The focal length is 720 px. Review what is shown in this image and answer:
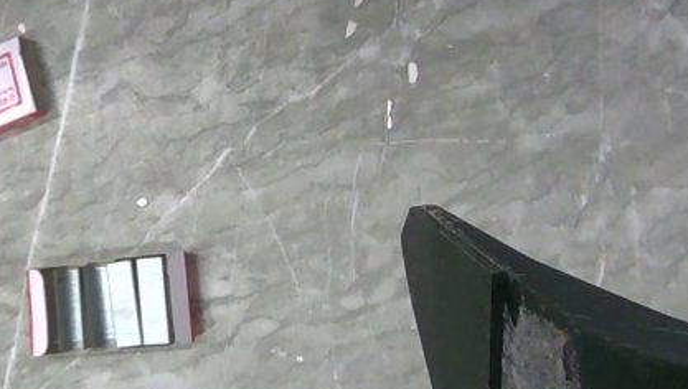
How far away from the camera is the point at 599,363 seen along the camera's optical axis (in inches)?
3.12

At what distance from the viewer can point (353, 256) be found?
29.6 centimetres

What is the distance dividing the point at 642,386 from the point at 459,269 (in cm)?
4.9

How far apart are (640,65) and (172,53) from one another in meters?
0.19

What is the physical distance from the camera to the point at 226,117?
1.006ft

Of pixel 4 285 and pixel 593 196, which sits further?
pixel 4 285

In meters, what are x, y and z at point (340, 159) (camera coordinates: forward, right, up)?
(0.299, -0.003, 0.015)

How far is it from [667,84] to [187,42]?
0.19 meters

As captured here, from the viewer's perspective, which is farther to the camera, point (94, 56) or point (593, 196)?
point (94, 56)

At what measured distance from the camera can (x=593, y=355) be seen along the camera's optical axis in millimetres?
81

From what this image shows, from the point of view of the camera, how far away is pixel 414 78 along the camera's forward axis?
295mm

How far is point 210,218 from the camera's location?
0.31 meters

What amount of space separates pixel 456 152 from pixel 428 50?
0.04 m

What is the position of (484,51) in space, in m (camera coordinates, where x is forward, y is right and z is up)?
(0.292, 0.054, 0.057)

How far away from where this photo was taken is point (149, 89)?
313 millimetres

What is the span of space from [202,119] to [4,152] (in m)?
0.10

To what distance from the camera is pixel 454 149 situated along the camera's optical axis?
29.2cm

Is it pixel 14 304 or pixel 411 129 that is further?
pixel 14 304

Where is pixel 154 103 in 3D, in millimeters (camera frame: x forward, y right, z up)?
(312, -86, 41)

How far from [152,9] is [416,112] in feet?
0.42

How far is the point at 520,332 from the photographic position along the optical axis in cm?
9.8
